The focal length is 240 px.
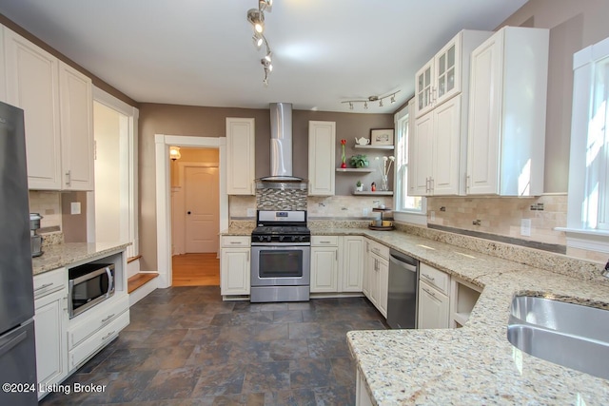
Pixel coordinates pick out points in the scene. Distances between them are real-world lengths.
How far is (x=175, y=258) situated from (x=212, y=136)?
119 inches

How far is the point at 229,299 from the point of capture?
3027mm

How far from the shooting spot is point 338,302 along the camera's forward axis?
9.82 feet

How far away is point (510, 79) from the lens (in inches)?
57.7

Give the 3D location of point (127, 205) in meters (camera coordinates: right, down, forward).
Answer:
(-2.38, 0.04, 3.18)

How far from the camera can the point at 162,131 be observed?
335cm

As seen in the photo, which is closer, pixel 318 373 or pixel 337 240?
pixel 318 373

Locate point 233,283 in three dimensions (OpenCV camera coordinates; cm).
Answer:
(-89, 102, 298)

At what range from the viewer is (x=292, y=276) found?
2990 mm

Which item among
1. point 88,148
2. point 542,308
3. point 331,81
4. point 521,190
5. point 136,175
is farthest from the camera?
point 136,175

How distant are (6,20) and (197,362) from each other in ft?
9.74

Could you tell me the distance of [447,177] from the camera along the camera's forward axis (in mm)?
1867

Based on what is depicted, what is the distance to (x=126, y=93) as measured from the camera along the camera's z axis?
3.02 meters

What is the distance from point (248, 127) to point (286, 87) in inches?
30.2

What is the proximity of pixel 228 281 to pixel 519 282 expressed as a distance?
2.76 meters

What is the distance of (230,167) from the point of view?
319 centimetres

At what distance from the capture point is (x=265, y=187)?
3.34 meters

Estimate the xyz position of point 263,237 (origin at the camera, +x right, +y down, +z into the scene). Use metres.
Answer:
(-0.51, 0.42, 2.94)

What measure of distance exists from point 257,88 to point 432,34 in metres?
1.85

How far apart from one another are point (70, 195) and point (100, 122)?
143 centimetres

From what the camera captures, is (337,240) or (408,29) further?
(337,240)

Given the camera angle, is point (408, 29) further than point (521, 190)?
Yes

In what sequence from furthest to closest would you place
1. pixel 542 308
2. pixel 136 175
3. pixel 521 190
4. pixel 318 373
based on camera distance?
1. pixel 136 175
2. pixel 318 373
3. pixel 521 190
4. pixel 542 308
